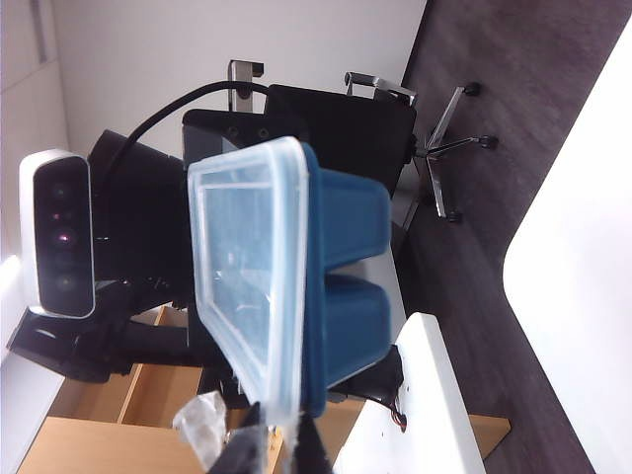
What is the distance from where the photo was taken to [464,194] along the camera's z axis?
2.16 metres

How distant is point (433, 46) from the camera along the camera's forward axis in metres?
3.01

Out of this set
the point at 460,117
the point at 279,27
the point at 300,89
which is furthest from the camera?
the point at 279,27

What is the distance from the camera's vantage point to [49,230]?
183mm

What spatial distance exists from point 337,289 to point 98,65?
3681mm

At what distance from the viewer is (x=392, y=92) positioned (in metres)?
2.29

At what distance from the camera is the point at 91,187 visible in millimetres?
195

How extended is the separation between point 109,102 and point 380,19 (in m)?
2.06

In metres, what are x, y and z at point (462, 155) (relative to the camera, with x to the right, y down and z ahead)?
(0.708, -0.402, 2.260)

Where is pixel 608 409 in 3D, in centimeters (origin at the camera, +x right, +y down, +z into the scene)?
(21.7, 13.1, 34.0)

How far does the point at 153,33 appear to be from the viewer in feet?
10.16

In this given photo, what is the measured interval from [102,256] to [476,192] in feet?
6.58

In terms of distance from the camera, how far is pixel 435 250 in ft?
7.86

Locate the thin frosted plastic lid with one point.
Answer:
(241, 272)

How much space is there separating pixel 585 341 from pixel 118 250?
0.36 meters

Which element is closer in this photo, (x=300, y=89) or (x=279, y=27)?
(x=300, y=89)

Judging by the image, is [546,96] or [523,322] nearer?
[523,322]

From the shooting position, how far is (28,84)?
2.98 meters
